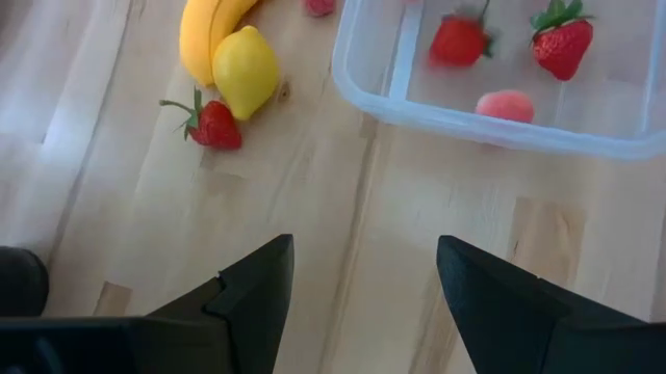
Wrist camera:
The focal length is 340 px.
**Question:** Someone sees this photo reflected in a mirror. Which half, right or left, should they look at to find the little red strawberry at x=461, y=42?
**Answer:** Left

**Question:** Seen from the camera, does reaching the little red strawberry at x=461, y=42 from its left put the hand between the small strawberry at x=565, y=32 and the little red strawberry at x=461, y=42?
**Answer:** No

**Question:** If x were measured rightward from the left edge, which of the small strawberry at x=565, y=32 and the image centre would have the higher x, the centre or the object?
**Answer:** The object

